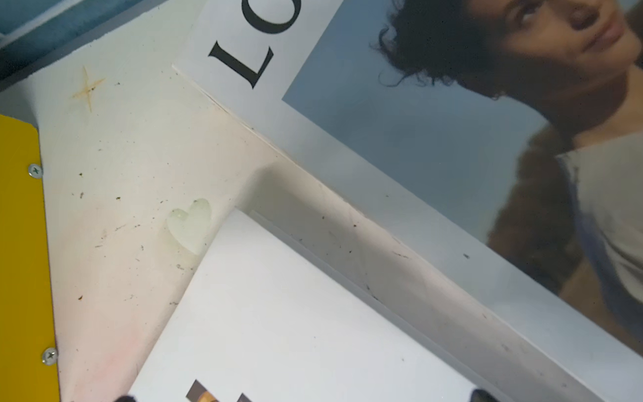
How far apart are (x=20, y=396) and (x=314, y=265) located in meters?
0.211

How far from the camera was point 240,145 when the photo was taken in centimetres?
20.8

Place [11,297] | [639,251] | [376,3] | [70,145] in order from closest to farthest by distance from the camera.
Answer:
1. [639,251]
2. [376,3]
3. [11,297]
4. [70,145]

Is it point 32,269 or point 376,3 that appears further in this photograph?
point 32,269

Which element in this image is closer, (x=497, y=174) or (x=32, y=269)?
(x=497, y=174)

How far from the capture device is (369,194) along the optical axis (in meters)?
0.144

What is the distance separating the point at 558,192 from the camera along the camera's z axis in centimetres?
12.8

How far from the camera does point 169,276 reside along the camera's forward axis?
0.208m

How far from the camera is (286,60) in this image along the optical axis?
160 mm

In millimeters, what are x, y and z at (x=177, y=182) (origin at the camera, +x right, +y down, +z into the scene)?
(-96, -10, 216)

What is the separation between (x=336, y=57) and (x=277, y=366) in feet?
0.455

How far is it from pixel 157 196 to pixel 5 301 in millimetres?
116

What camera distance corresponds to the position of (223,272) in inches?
6.74

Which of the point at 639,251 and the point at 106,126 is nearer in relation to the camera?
the point at 639,251

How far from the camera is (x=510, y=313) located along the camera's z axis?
0.417 feet

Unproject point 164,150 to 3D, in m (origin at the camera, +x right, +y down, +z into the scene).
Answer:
(-0.107, -0.031, 0.221)

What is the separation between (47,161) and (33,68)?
0.088 metres

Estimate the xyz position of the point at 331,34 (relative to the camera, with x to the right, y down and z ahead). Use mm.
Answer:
(4, -70, 156)

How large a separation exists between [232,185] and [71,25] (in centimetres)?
20.9

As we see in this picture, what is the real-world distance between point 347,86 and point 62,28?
27.0cm

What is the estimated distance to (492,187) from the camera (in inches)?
5.27

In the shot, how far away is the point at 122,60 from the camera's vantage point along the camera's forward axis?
240 mm

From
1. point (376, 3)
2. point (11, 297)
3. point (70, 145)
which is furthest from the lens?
point (70, 145)
